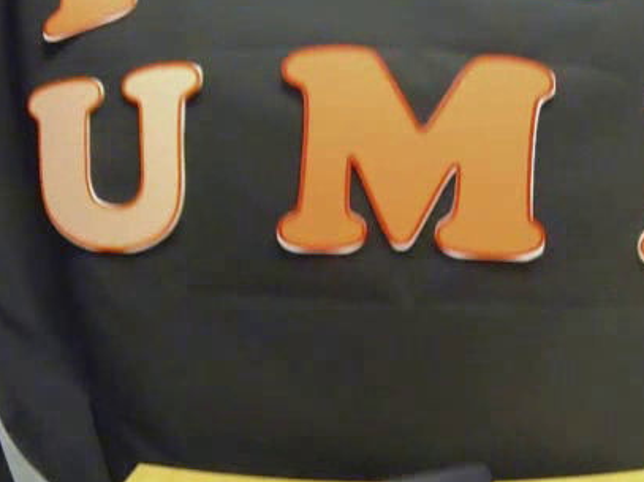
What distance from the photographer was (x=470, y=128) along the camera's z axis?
637mm

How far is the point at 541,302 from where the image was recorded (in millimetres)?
657

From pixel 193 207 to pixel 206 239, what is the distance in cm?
5.5

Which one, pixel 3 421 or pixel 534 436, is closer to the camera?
pixel 534 436

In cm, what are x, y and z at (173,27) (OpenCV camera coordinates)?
(-22.5, -36.6, 67.3)

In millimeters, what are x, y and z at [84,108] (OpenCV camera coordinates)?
(-373, -246, 713)

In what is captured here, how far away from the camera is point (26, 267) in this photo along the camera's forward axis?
823mm

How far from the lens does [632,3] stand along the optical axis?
0.584 metres

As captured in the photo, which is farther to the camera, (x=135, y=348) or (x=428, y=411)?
(x=135, y=348)

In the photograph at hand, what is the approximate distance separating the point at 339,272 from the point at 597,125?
43.5 centimetres

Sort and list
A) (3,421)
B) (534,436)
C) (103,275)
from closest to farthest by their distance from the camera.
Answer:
(534,436) → (103,275) → (3,421)

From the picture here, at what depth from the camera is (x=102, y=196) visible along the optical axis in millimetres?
736

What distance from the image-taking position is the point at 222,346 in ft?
2.410

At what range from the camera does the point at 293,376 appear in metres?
0.722

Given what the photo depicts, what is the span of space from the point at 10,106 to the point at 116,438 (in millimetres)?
743

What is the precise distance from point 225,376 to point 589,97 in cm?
71.4

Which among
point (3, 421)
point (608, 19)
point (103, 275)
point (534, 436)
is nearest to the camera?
point (608, 19)

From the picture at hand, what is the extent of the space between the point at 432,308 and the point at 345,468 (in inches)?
13.10

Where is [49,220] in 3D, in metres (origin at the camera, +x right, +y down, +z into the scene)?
(-0.461, -0.053, 0.771)

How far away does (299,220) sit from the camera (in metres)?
0.683

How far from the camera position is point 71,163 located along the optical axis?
28.96 inches

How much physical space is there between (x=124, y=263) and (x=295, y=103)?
0.374 meters

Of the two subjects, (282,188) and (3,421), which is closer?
(282,188)
